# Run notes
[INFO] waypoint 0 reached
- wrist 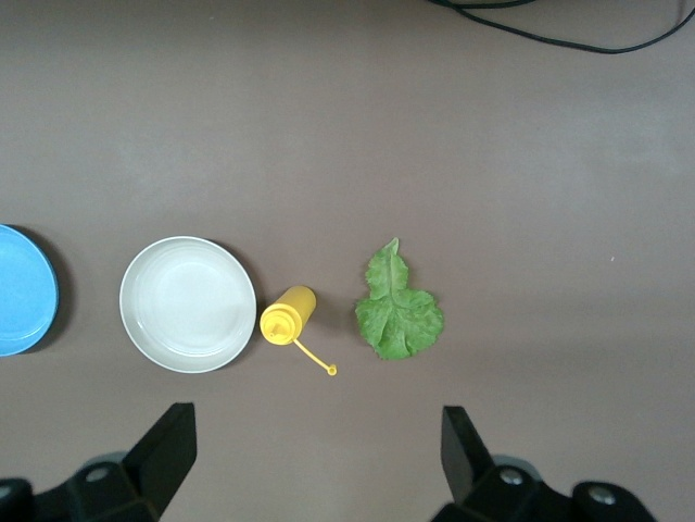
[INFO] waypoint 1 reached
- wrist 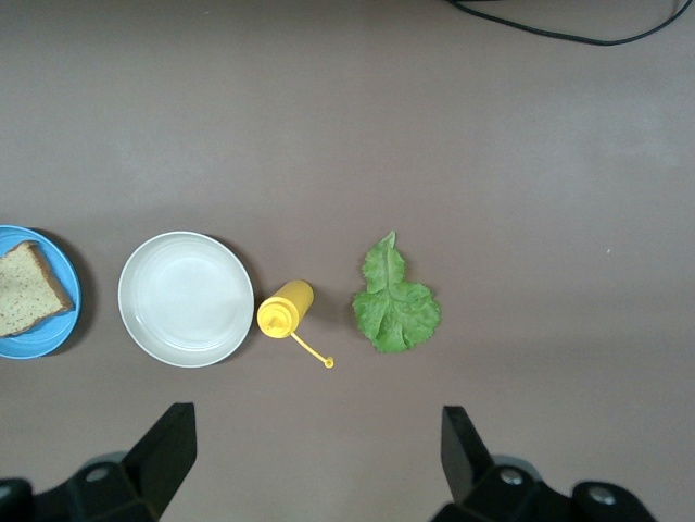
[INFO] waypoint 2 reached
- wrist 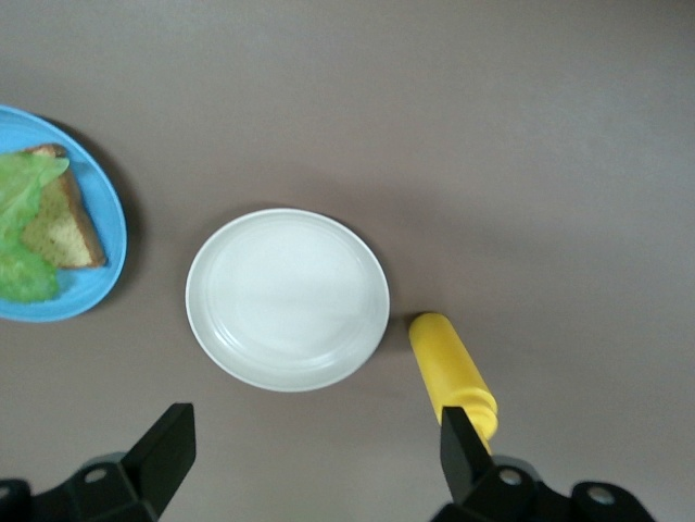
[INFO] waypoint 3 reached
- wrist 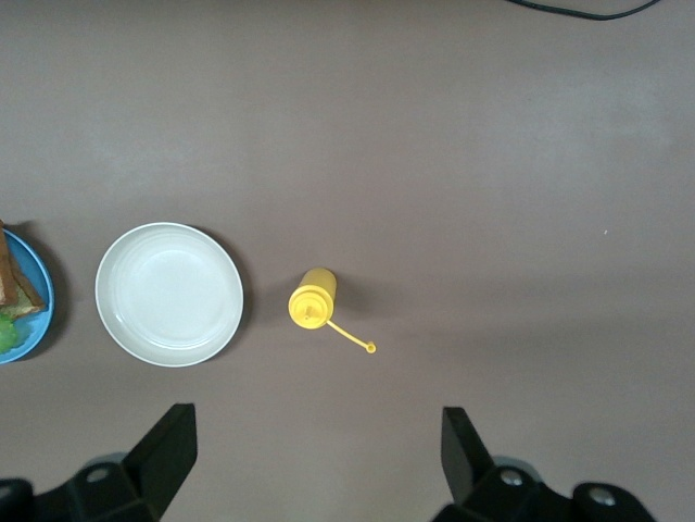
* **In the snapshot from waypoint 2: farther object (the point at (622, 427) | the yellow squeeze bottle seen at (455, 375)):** The point at (622, 427)
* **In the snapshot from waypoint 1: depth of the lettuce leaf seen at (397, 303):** 59 cm
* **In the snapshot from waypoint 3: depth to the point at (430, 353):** 60 cm
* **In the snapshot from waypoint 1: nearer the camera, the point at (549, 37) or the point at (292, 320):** The point at (292, 320)
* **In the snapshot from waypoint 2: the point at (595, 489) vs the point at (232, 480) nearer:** The point at (595, 489)
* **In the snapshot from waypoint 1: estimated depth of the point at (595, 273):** 59 cm
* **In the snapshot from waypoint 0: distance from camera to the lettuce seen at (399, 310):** 59 cm
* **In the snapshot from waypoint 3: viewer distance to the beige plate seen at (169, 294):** 58 cm
